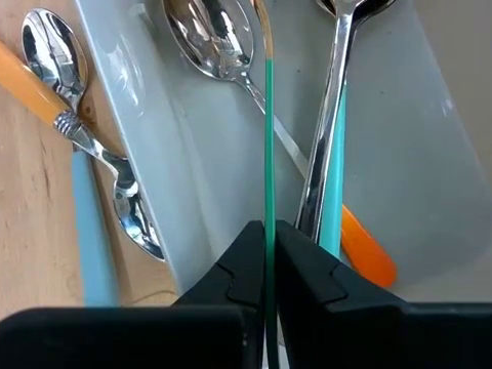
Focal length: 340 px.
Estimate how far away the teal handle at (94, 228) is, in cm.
15.8
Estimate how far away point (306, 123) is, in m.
0.162
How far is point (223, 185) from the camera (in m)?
0.165
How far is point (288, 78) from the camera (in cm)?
16.4
